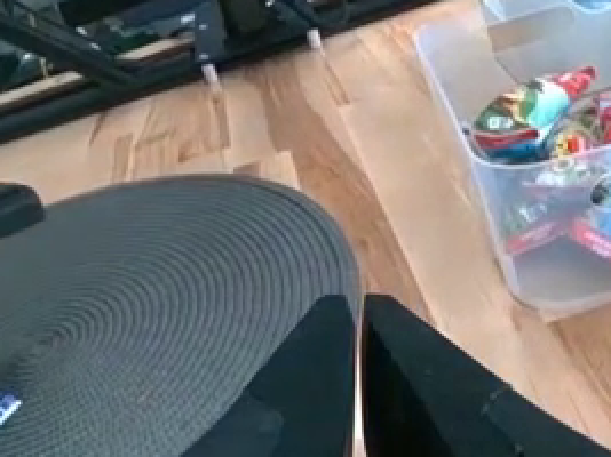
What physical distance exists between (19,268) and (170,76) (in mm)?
300

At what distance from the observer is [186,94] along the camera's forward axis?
2.328 feet

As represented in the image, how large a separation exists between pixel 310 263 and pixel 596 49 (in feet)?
0.735

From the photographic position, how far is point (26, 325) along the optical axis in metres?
0.442

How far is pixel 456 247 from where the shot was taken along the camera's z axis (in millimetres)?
394

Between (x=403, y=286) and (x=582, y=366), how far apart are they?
0.325 feet

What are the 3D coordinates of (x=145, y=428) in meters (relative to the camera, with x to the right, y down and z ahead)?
(-0.074, 0.092, 0.342)

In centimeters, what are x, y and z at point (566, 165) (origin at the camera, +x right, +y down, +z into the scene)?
(10.4, -2.5, 29.8)

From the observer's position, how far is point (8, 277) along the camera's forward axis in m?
0.502

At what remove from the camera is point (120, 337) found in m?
0.408

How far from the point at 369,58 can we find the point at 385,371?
0.600m

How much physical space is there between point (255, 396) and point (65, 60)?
2.340ft

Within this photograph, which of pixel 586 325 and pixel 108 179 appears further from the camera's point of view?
pixel 108 179

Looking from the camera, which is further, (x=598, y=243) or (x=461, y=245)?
(x=461, y=245)

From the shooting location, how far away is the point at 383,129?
1.748 feet

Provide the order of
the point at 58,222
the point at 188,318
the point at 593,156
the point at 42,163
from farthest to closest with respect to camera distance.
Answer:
the point at 42,163
the point at 58,222
the point at 188,318
the point at 593,156

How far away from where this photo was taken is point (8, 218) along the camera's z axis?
0.383 metres

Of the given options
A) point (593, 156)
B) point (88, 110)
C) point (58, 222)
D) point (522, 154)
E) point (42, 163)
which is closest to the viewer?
point (593, 156)

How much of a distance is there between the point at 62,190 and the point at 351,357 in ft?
1.836

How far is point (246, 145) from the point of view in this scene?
0.575 metres

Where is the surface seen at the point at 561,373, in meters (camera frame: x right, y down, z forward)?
(0.103, 0.058, 0.306)

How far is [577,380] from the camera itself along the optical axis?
30.0 cm

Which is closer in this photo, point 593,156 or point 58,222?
point 593,156
